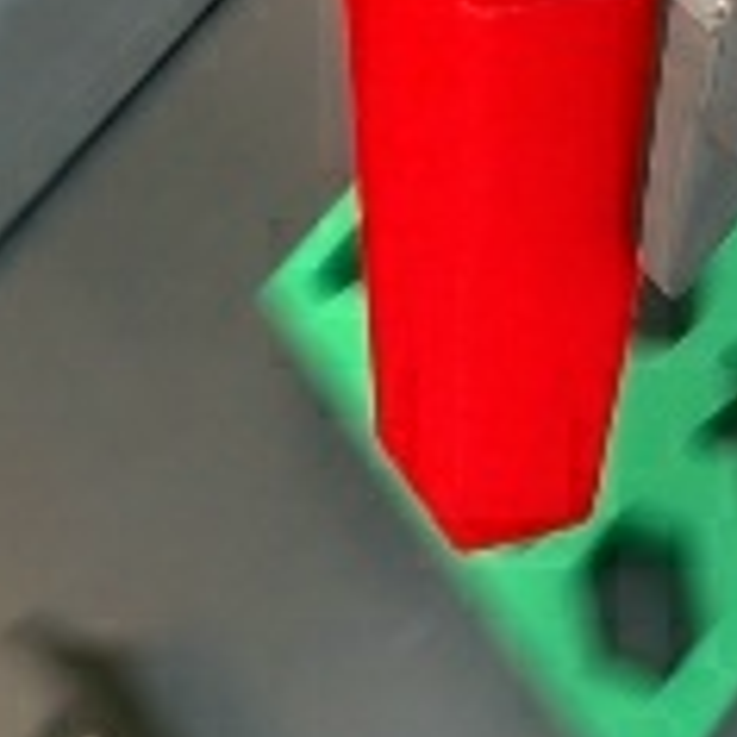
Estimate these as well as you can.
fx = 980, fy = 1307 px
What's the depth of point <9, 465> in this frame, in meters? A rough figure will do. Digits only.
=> 0.50
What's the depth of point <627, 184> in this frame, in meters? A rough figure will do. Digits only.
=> 0.13
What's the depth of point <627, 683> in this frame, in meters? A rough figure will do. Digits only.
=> 0.37
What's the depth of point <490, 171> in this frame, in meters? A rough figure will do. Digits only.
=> 0.13
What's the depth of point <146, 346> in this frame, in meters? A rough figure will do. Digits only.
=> 0.50
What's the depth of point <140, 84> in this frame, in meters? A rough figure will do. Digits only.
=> 0.54
